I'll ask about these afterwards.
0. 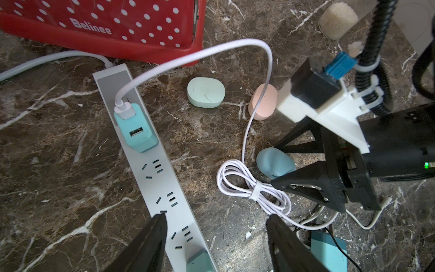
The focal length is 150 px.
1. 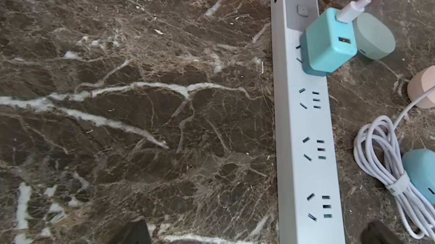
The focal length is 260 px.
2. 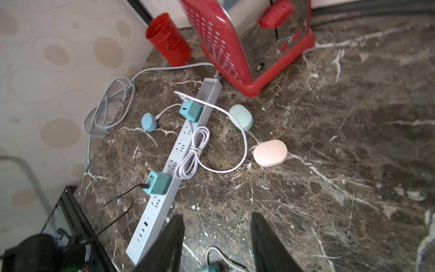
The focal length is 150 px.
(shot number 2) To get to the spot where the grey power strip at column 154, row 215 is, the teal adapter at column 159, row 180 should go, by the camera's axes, 0.7 inches to the left, 3.0 inches down and 0.8 inches forward.
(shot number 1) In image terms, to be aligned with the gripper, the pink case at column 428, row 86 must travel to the left.
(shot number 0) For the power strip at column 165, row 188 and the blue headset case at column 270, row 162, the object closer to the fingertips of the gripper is the power strip.
